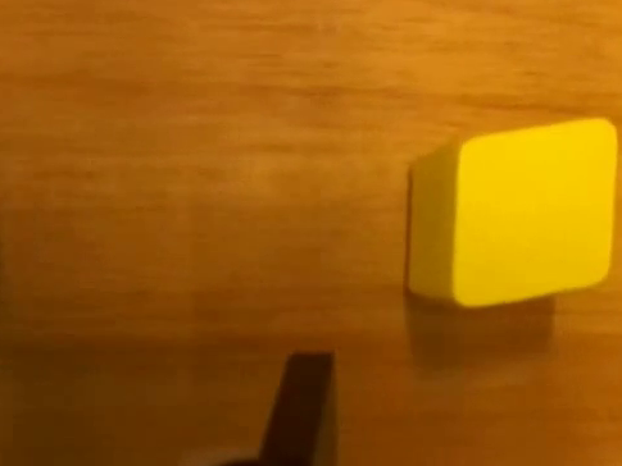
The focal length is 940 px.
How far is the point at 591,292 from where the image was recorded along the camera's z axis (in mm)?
198

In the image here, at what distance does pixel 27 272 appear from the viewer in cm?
19.3

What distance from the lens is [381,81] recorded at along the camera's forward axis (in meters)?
0.198

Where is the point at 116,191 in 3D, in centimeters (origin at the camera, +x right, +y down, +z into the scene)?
(-3.8, -0.8, 19.5)

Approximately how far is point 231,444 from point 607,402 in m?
0.081

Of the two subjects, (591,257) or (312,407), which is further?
(591,257)

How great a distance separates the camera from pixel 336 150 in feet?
0.647

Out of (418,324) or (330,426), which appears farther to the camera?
(418,324)

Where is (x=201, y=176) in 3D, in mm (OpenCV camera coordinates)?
(-21, -11, 196)

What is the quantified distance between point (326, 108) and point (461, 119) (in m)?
0.028

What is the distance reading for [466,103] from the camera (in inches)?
7.83

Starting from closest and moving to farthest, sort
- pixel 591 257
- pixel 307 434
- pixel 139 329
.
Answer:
pixel 307 434 → pixel 591 257 → pixel 139 329

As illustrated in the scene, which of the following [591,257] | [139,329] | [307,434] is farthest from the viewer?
[139,329]

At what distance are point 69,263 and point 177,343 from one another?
2.6 cm

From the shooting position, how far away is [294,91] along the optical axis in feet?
0.648

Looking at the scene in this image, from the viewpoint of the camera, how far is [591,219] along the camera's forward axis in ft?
0.529

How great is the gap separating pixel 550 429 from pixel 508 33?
85 millimetres

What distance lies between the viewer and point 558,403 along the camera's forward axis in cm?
19.6

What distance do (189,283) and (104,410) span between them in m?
0.030

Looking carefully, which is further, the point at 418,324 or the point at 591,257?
the point at 418,324

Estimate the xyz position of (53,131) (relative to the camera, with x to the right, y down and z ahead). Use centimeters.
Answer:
(-5.0, -2.0, 19.5)

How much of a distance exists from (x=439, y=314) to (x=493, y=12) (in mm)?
65

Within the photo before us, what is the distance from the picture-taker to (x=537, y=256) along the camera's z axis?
6.36 inches
